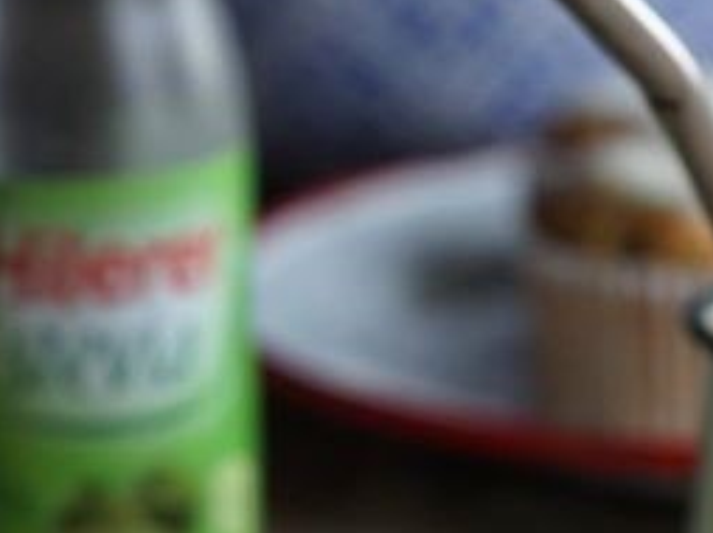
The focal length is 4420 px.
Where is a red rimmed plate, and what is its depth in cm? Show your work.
Location: (425, 315)
Edges: (284, 203), (677, 489)
Apparent size = √((677 - 284)² + (489 - 203)²) = 486 px
True size ≈ 8.2 cm
Distance from the camera = focal length × true size / apparent size = 4420 × 8.2 / 486 = 74.6 cm
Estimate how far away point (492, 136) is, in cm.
82.8
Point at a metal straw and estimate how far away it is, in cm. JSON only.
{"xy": [669, 102], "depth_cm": 55.0}
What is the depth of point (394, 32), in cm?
80.9
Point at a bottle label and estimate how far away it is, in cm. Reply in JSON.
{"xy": [85, 416], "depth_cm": 61.9}
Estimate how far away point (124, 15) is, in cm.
62.7
